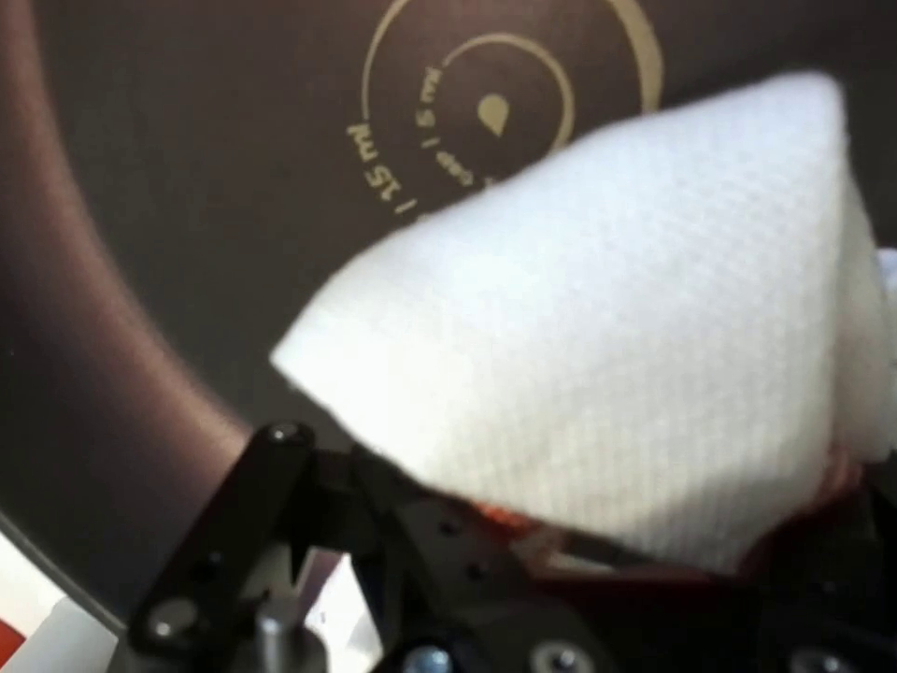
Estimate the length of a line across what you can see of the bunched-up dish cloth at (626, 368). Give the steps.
Physical span ≈ 8.4 cm
Edges: (413, 476), (874, 244)
Apparent span = √((874 − 413)² + (476 − 244)²) = 516 px
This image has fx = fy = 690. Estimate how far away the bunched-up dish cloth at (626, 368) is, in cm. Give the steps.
Depth = focal length × physical span / apparent span = 690 × 8.4 / 516 = 11.2 cm
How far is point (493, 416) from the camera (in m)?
0.11
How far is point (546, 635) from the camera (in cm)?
7.9
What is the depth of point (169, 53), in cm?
18.5
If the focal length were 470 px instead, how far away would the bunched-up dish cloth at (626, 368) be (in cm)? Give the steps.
Depth = focal length × physical span / apparent span = 470 × 8.4 / 516 = 7.7 cm
